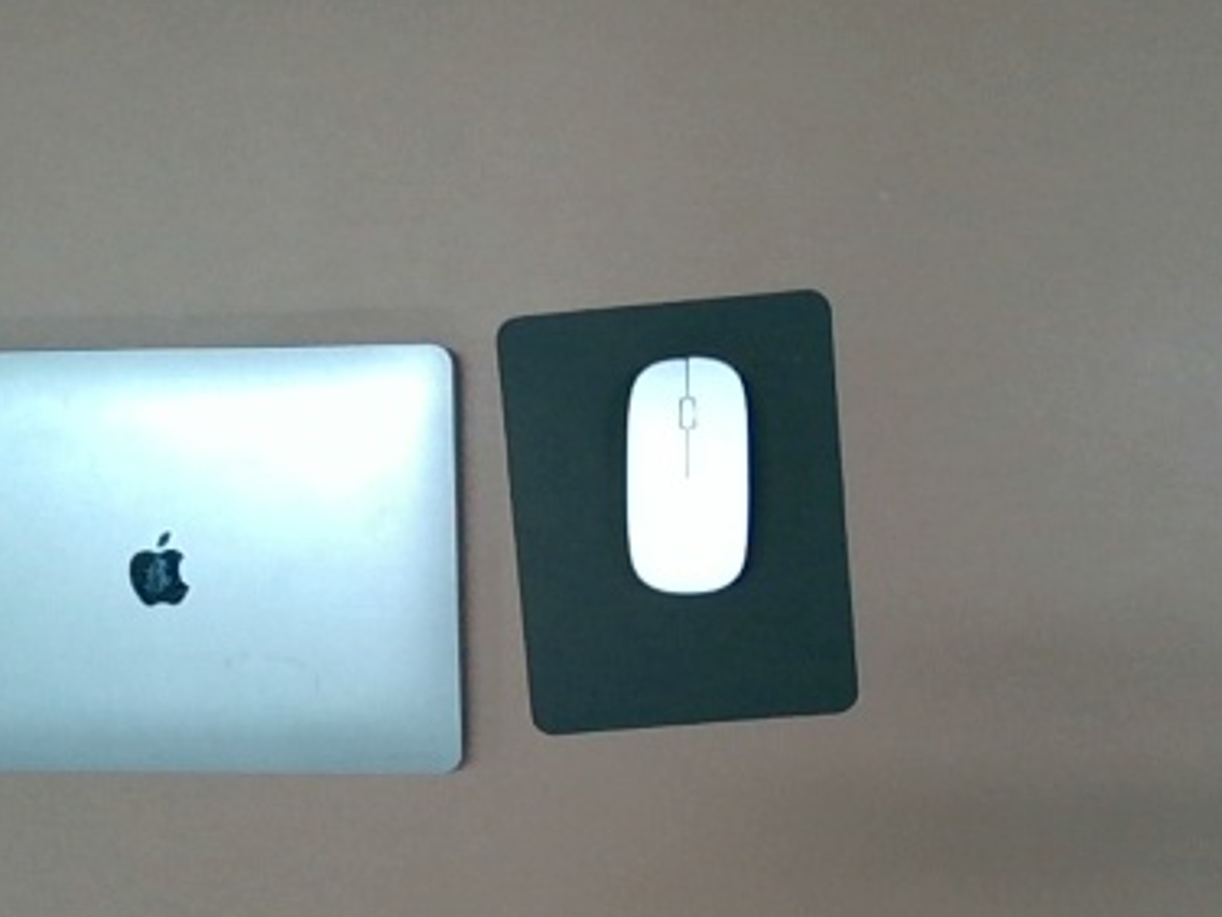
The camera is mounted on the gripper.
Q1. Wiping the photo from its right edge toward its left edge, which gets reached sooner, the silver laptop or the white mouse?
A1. the white mouse

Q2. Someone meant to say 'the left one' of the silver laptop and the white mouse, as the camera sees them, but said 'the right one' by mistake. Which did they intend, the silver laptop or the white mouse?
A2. the silver laptop

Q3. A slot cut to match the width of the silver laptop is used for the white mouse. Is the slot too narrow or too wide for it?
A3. too wide

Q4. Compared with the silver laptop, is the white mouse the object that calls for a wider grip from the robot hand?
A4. no

